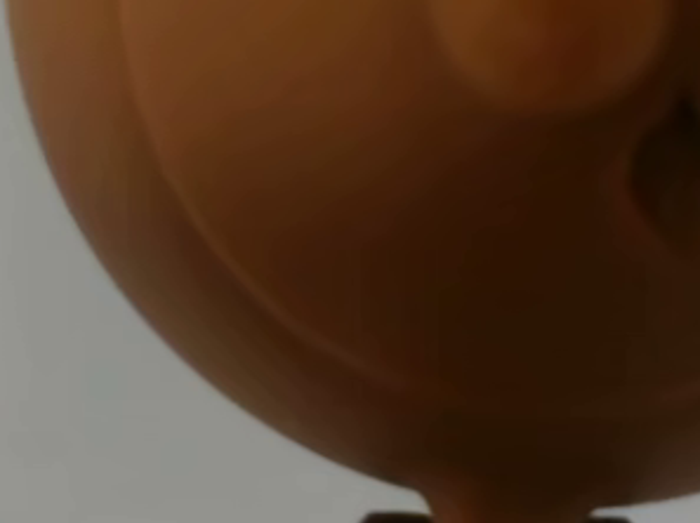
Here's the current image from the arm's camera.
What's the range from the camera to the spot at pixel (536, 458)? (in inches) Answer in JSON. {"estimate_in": 4.1}
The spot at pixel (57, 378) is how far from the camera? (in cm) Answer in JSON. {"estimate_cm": 37.6}
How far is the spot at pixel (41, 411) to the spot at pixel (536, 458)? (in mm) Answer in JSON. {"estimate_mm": 287}
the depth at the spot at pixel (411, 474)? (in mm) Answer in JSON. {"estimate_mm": 108}
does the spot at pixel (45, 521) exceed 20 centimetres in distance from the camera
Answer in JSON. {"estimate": true}
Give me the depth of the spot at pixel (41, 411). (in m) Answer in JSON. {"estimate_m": 0.376}
